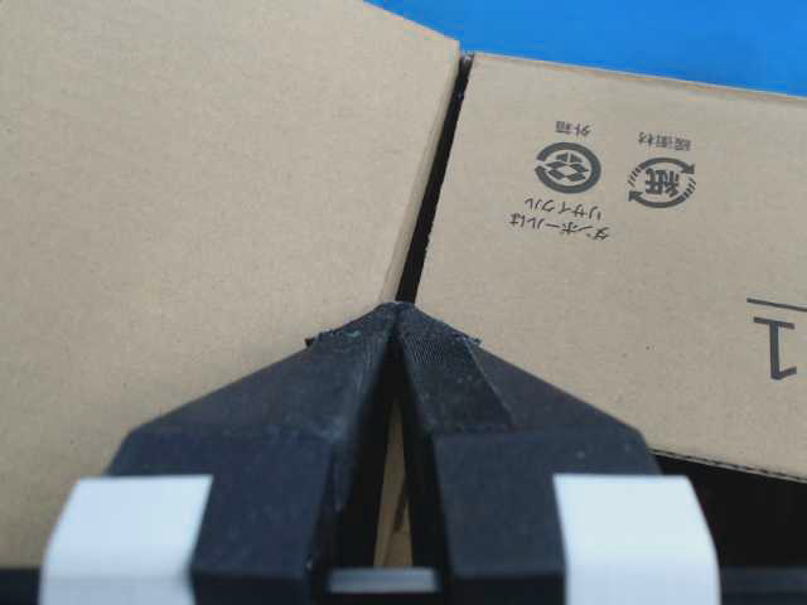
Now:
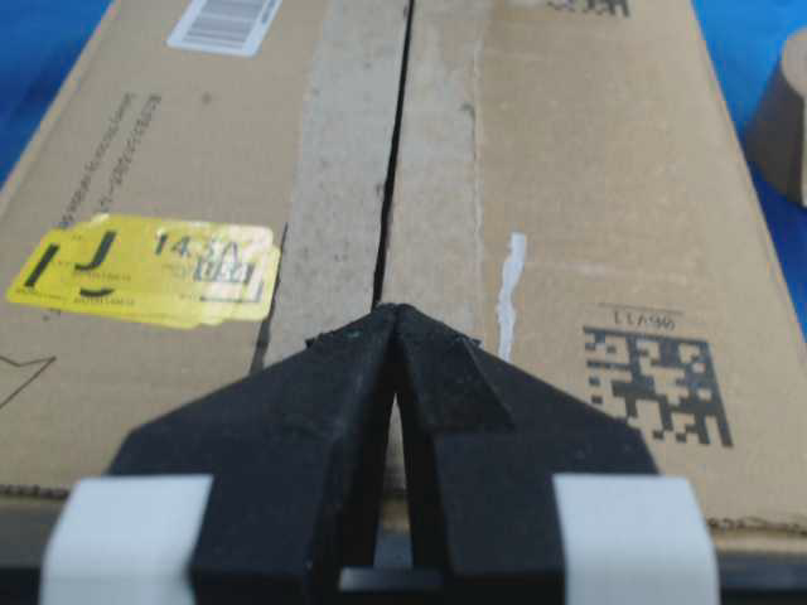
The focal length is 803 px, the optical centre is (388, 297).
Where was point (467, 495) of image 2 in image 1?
on the gripper
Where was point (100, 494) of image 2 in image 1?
on the gripper
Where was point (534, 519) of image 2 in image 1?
on the gripper
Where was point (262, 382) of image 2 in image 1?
on the gripper
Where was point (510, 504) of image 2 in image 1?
on the gripper
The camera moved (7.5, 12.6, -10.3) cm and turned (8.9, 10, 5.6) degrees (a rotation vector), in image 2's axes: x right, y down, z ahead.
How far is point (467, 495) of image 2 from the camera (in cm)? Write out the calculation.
Same point in image 1: it moves with the camera, so can't triangulate
Depth ~ 7.1 cm
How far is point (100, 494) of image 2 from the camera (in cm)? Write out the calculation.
Same point in image 1: it moves with the camera, so can't triangulate
Depth ~ 6.9 cm
